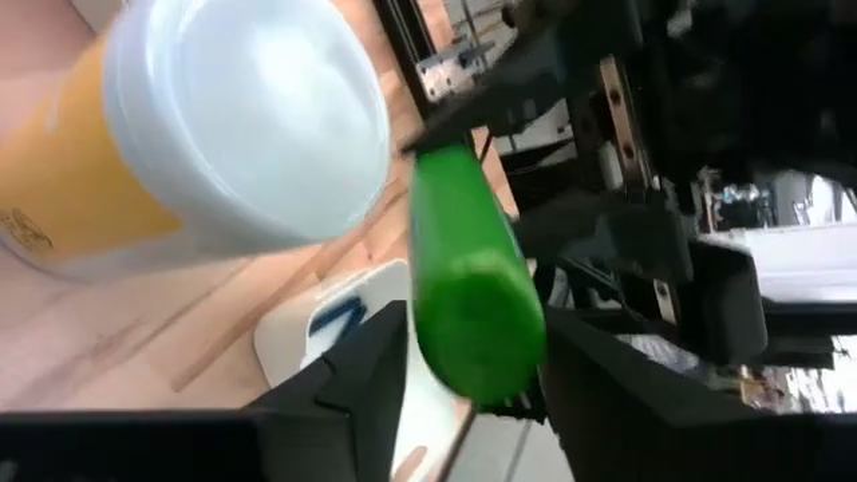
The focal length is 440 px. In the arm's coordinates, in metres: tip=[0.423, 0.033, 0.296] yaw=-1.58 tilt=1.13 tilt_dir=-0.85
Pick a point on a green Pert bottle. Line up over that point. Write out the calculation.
Green Pert bottle: at (477, 307)
Where the gripper would land: (53, 353)
Gap right in the image ≈ -0.023 m (as if seen from straight overhead; perspective puts the point's pixel right of the landing spot)
Gap up in the image ≈ 0.000 m
Image right, in the arm's axes = (cos(yaw), sin(yaw)) = (cos(-1.58), sin(-1.58)) = (-0.009, -1.000)
Image up, in the arm's axes = (-sin(yaw), cos(yaw)) = (1.000, -0.009)
Move = gap right × image right + gap up × image up = -0.023 × (-0.009, -1.000) + 0.000 × (1.000, -0.009) = (0.000, 0.023) m
Target = tip + move = (0.423, 0.033) + (0.000, 0.023) = (0.423, 0.056) m
Distance to move = √(0.000² + 0.023²) = 0.023 m
Lined up before moving (within 0.02 m)? 0.023 ≥ 0.02, so no
